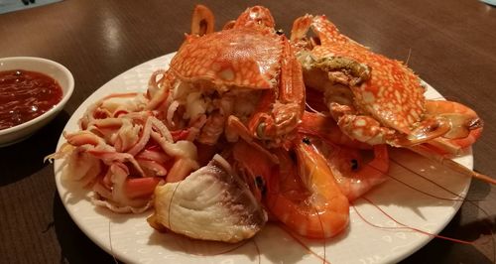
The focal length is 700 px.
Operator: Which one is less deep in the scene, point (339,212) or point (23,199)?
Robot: point (339,212)
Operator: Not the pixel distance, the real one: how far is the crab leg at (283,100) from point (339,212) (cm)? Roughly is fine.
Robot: 7 centimeters
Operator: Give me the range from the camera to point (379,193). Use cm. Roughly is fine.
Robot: 40 centimeters
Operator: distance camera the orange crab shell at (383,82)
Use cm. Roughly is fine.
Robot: 42 centimeters
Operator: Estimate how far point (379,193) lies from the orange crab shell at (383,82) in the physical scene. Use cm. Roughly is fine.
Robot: 7 centimeters
